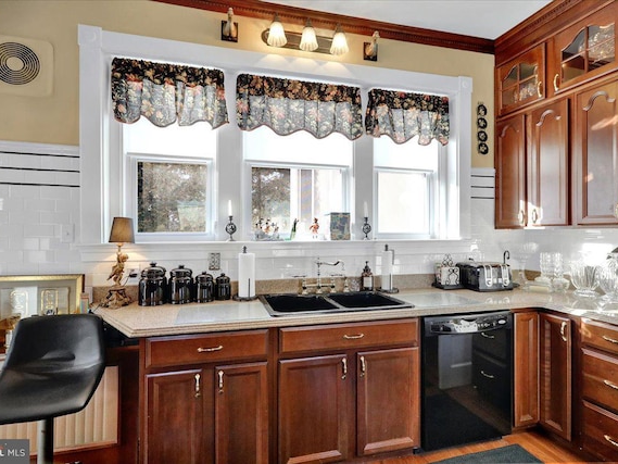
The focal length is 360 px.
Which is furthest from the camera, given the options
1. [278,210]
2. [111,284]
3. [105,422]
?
[278,210]

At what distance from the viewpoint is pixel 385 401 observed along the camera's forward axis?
2.11 meters

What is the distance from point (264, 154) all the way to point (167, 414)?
1.79m

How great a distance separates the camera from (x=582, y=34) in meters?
2.49

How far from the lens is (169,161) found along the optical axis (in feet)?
8.29

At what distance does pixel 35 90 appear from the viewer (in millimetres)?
2181

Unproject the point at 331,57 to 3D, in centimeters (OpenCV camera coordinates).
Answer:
(17, -133, 273)

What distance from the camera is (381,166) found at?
2984 mm

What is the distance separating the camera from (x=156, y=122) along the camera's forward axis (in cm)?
237

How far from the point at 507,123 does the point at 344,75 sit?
1.46m

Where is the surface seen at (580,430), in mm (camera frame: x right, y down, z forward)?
(1611, 1180, 2158)

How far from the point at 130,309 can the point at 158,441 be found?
76 centimetres

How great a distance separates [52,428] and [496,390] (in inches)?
96.9

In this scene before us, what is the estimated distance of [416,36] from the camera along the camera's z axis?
2.92m

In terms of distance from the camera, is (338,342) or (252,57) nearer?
(338,342)

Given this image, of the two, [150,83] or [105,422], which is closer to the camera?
[105,422]

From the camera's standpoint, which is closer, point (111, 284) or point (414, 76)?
point (111, 284)

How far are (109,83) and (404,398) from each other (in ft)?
9.04

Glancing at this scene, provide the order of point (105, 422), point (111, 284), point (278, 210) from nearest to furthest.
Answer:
point (105, 422)
point (111, 284)
point (278, 210)

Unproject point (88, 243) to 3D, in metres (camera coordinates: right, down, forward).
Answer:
(-1.39, 0.08, 2.23)

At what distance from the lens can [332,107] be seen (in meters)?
2.73

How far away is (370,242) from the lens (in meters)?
2.80

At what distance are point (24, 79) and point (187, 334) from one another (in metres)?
1.88
